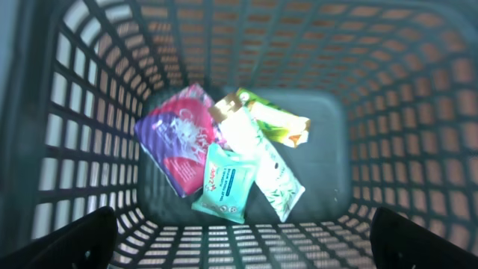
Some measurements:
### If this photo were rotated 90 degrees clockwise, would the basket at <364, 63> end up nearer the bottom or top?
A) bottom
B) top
A

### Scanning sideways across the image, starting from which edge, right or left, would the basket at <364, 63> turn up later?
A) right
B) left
B

